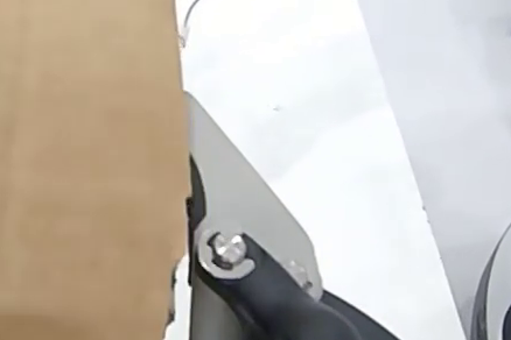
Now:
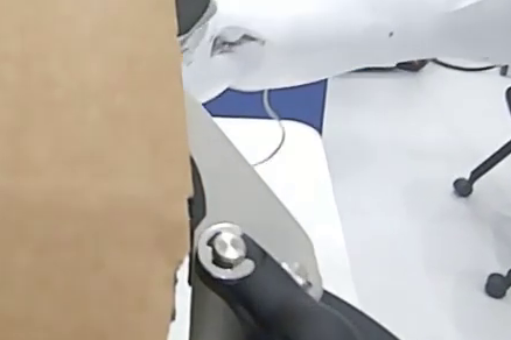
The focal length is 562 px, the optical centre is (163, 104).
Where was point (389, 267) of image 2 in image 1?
[414, 28]
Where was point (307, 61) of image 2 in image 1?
out of view
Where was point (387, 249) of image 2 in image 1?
[412, 10]
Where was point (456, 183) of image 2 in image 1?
out of view
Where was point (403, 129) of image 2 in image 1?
out of view
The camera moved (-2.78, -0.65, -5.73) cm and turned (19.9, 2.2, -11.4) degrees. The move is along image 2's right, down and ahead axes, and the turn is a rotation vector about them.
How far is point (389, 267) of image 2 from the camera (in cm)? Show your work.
Same point in image 1: (414, 28)
Lens distortion: small
With the camera's turn undone = (414, 28) rotated by (-19.9, -2.2, 11.4) degrees = (386, 274)
Parallax in y = 274 - 267 = 7 px, too small to triangulate
Depth ≈ 148.9 cm
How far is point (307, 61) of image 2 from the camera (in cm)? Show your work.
Same point in image 1: out of view, so can't triangulate
Depth ≈ 47.6 cm
